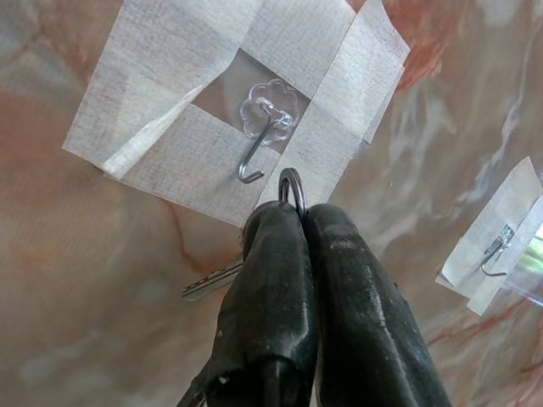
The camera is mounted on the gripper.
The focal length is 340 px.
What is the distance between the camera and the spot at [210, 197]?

The camera is 4.9 inches from the spot at [210, 197].

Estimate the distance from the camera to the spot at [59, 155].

About 3.8 inches.

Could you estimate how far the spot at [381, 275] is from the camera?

2.6 inches, roughly.

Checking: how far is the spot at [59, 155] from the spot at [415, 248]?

I'd say 6.8 inches.

